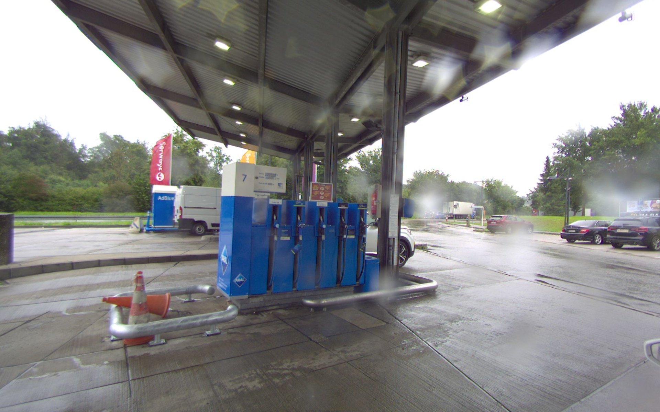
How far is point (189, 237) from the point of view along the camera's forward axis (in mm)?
14906

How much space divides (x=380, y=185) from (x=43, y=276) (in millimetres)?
6866

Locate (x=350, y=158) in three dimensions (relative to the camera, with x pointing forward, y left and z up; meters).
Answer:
(56.58, -3.03, 8.04)

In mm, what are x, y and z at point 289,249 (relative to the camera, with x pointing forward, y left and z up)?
(5010, 634, -581)

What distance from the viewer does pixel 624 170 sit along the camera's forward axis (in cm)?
4407

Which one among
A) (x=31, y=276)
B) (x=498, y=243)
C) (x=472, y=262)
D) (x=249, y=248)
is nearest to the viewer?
(x=249, y=248)

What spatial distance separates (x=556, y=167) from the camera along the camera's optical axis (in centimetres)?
5044

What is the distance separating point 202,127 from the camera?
2027 centimetres

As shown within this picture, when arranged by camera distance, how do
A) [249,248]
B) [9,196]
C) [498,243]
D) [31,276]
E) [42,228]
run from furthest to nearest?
[9,196], [42,228], [498,243], [31,276], [249,248]

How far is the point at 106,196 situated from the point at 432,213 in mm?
55551

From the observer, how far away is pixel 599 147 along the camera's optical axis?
4890cm

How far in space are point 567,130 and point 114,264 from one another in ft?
189

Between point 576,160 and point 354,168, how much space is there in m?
35.0

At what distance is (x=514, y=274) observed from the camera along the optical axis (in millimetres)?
7793

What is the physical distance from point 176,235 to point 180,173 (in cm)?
2805

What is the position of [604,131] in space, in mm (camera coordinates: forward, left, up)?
(42927, -34450, 9402)

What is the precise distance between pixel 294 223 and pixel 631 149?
2205 inches

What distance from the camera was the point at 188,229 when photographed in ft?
60.9

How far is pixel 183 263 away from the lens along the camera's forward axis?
8.34m

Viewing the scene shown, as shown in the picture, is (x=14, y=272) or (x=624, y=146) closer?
(x=14, y=272)

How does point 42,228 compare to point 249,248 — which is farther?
point 42,228

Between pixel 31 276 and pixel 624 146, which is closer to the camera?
pixel 31 276

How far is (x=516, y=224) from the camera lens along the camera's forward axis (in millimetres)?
30573
